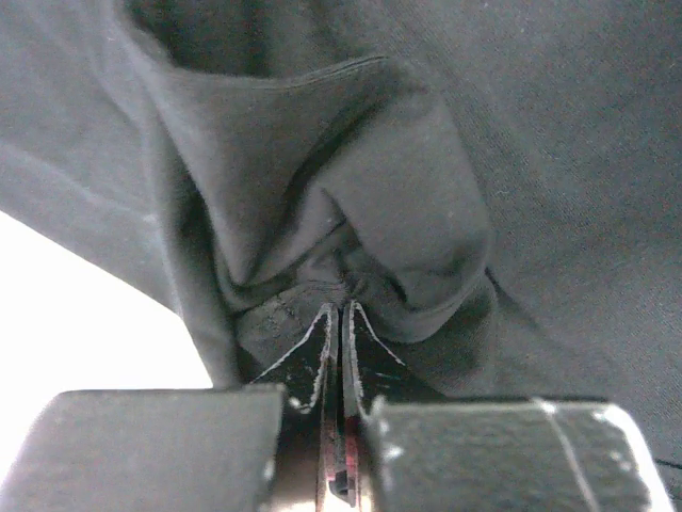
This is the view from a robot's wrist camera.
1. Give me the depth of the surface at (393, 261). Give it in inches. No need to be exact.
5 inches
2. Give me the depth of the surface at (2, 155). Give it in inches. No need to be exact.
6 inches
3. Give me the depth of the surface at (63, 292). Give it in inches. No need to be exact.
9 inches
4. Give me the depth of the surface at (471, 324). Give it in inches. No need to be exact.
5 inches
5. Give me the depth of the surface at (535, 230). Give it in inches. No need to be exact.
5 inches
